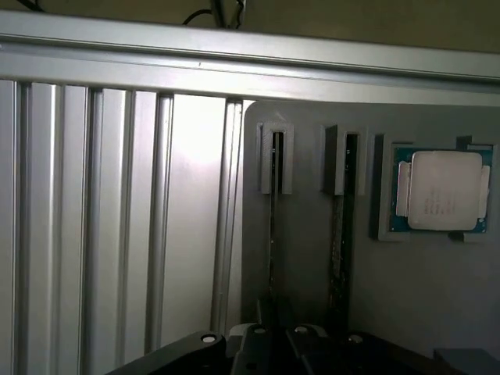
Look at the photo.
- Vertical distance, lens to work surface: 7 inches.
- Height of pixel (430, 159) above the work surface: 1 inch.
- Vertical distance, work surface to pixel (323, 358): 4 inches.
